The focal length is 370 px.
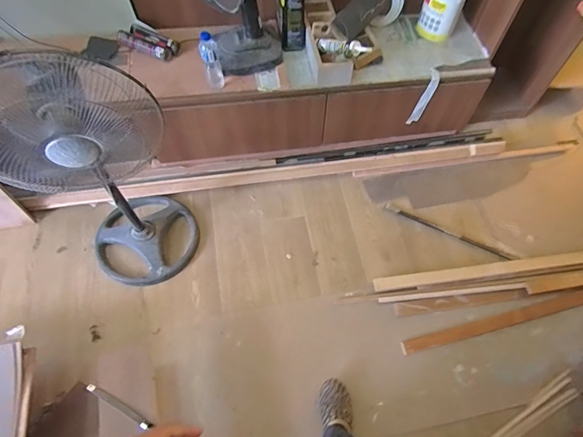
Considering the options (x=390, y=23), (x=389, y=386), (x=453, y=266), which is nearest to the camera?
(x=389, y=386)

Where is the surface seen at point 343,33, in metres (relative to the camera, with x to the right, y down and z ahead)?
(0.208, -0.704, 1.467)

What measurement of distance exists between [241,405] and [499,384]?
3.104 ft

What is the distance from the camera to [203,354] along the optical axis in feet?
4.426

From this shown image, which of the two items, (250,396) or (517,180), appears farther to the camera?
(517,180)

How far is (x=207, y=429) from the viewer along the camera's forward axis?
1.223m

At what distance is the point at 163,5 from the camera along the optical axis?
64.64 inches

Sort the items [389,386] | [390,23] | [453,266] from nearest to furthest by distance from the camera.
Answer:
[389,386]
[453,266]
[390,23]

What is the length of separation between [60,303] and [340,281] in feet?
3.546

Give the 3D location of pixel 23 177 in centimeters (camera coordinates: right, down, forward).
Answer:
(-68.9, -9.9, 103.8)

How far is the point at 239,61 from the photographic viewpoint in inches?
59.19

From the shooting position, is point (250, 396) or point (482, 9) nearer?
point (250, 396)

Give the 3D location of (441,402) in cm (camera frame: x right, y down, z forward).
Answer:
(54.5, 66.6, 122.7)

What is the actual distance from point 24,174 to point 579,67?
2.497 metres

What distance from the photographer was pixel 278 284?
1465 mm

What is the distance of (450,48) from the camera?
1594mm

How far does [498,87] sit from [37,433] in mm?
2356

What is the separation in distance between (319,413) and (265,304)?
44.5 centimetres

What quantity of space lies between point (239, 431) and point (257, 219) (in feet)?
2.719

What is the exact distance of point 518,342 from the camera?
1.299 metres

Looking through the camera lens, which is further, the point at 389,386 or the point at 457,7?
the point at 457,7

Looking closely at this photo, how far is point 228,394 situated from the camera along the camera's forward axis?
1.280 metres

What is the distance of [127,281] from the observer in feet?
4.983
